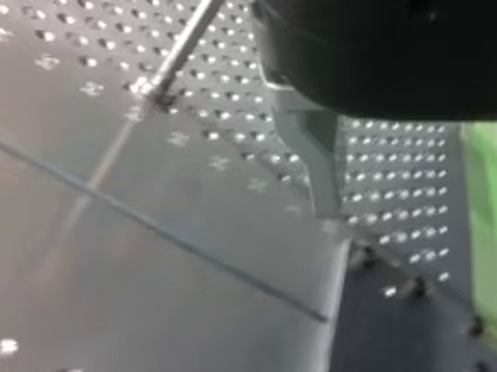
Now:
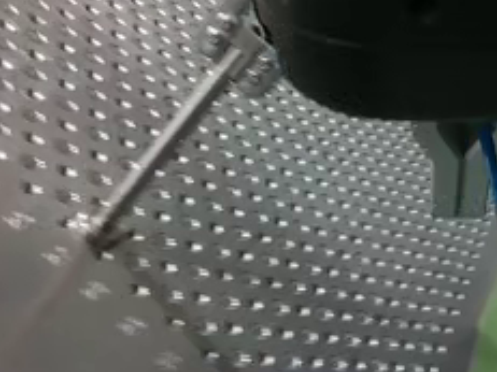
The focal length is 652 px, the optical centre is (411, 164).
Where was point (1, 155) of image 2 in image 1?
[46, 36]
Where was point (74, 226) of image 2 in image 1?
[136, 88]
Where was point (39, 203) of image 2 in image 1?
[100, 72]
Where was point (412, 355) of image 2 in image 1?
[425, 164]
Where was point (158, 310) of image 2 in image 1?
[232, 149]
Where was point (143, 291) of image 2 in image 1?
[213, 135]
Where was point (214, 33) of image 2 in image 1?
out of view
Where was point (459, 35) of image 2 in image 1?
on the gripper
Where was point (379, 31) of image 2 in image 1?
on the gripper
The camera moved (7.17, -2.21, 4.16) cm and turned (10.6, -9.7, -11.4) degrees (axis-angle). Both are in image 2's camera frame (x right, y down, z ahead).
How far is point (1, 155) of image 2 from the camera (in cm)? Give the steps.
Match in image 1: (46, 36)
Lens distortion: small
Corrected for the turn = (46, 36) rotated by (-10.6, 9.7, 11.4) degrees = (204, 110)
Disparity in x = 204 − 1 = 203 px
Pixels from centre = 204 − 411 = -207 px
Depth = (focal length × move right − pixels from centre × move ahead) / disparity = (652 × 7.17 − (-207) × 4.16) / 203 = (4674.84 − (-861.12)) / 203 = 5535.96 / 203 = 27.3 cm
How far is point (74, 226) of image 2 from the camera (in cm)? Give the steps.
Match in image 1: (136, 88)
Lens distortion: small
Corrected for the turn = (136, 88) rotated by (-10.6, 9.7, 11.4) degrees = (267, 170)
Disparity in x = 267 − 74 = 193 px
Pixels from centre = 267 − 411 = -144 px
Depth = (focal length × move right − pixels from centre × move ahead) / disparity = (652 × 7.17 − (-144) × 4.16) / 193 = (4674.84 − (-599.04)) / 193 = 5273.88 / 193 = 27.3 cm
